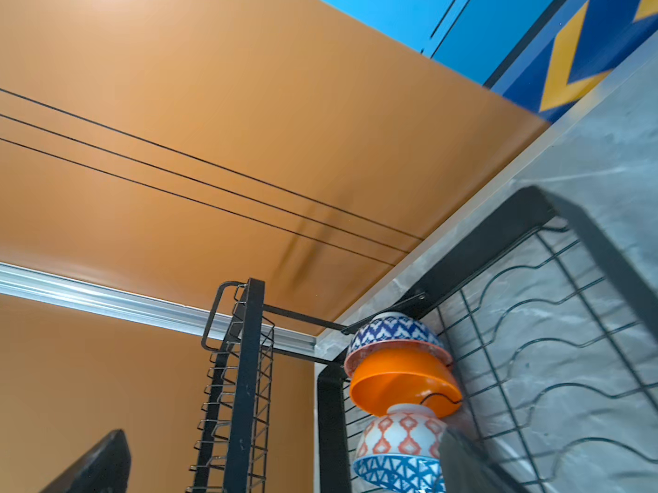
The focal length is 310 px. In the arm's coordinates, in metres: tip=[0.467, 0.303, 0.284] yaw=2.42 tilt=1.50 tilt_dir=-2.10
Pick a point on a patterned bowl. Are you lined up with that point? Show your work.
Patterned bowl: pixel (391, 330)
Going straight down, the gripper lands: right of the image
Gap right in the image ≈ -0.103 m
Gap up in the image ≈ 0.175 m
Image right, in the arm's axes = (cos(yaw), sin(yaw)) = (cos(2.42), sin(2.42)) = (-0.751, 0.661)
Image up, in the arm's axes = (-sin(yaw), cos(yaw)) = (-0.661, -0.751)
Move = gap right * image right + gap up * image up = -0.103 * (-0.751, 0.661) + 0.175 * (-0.661, -0.751) = (-0.038, -0.200) m
New position = tip + move = (0.467, 0.303) + (-0.038, -0.200) = (0.429, 0.103) m
Distance to move = sqrt((-0.038)^2 + (-0.200)^2) = 0.204 m
Lined up (within 0.02 m)? 0.204 >= 0.02, so no
